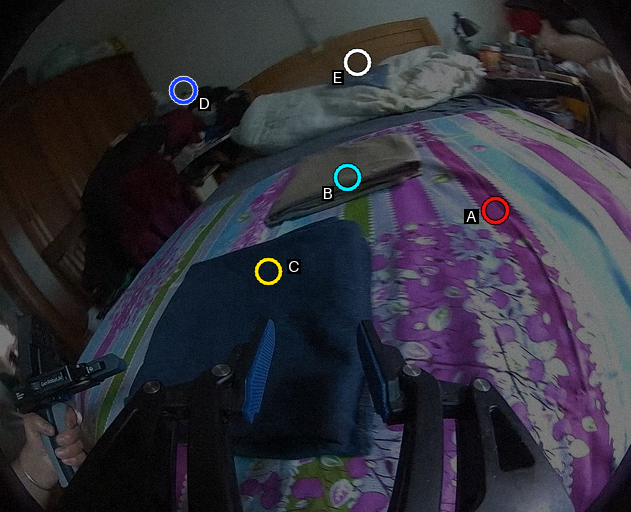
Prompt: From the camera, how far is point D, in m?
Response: 1.442 metres

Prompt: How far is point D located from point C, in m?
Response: 2.119 metres

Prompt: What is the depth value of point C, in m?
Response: 0.302 metres

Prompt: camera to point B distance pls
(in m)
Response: 0.423 metres

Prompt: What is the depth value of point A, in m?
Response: 0.248 metres

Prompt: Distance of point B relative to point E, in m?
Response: 1.397 metres

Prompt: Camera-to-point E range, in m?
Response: 1.171 metres

